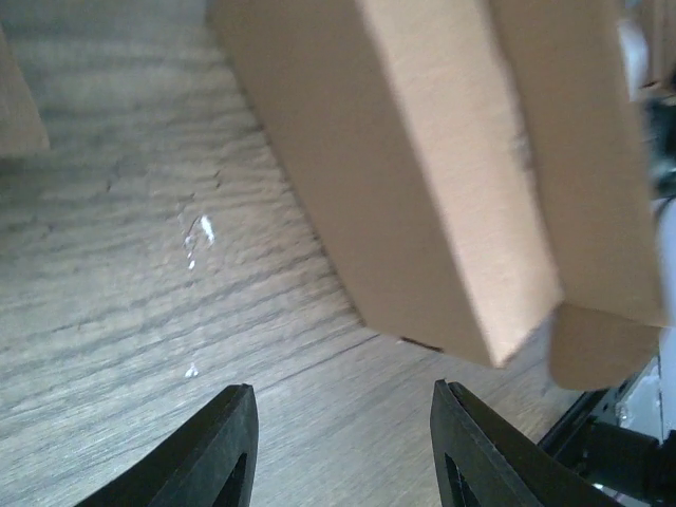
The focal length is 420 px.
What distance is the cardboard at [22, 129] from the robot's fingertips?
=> 13.0cm
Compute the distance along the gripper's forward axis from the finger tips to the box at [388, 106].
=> 7.1cm
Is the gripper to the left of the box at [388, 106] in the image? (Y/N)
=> Y
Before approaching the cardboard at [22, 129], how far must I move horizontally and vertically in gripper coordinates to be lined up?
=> 10.1cm left, 5.4cm up
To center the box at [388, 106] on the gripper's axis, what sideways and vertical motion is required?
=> 1.4cm right, 5.9cm up
